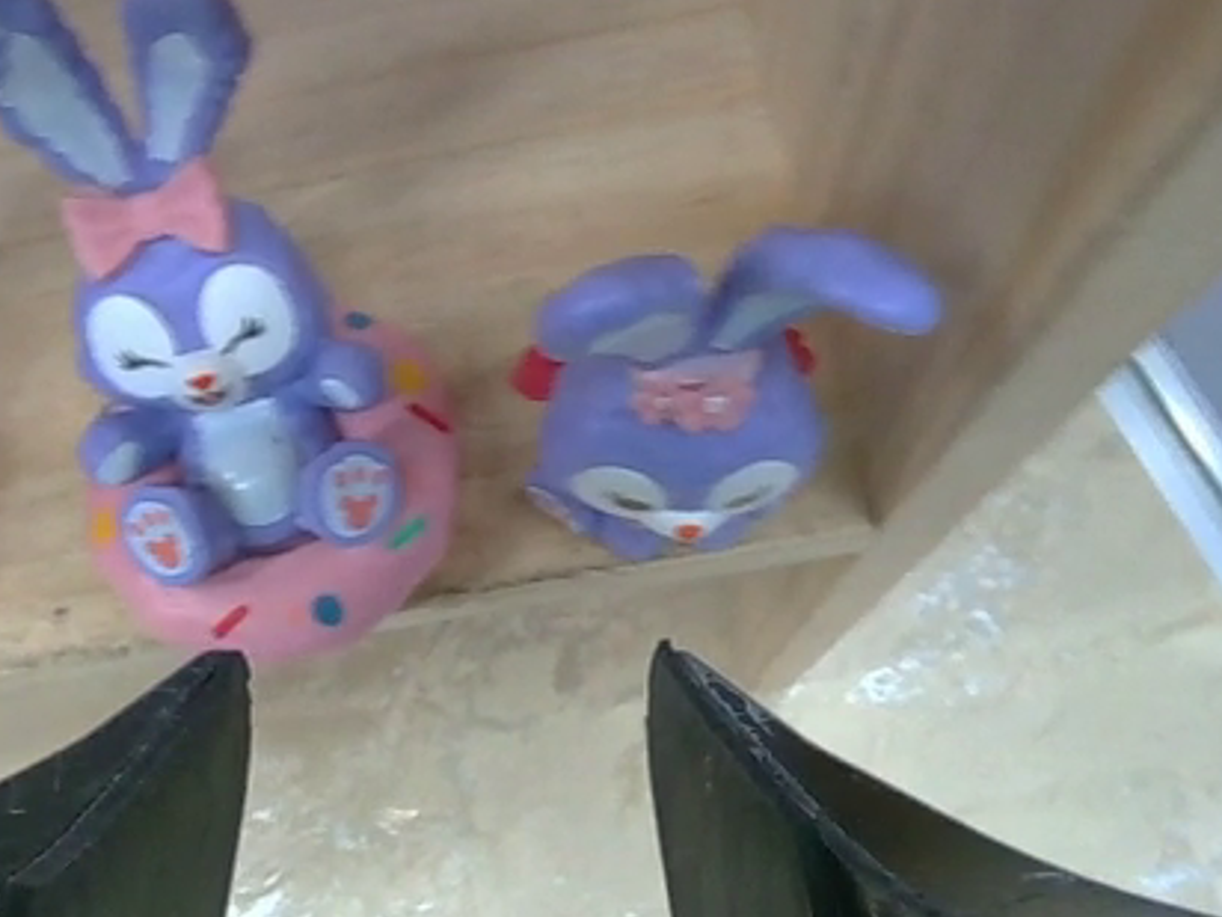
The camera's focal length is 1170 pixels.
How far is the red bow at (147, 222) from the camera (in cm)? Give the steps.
True size ≈ 2.1 cm
Opposite edges: (72, 244), (223, 201)
Size in pixels = √((223 - 72)² + (244 - 201)²) = 157 px
Depth = focal length × true size / size in pixels = 1170 × 2.1 / 157 = 15.6 cm
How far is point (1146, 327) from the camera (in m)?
0.115
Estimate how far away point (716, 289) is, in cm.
12.5
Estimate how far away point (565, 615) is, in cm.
40.5
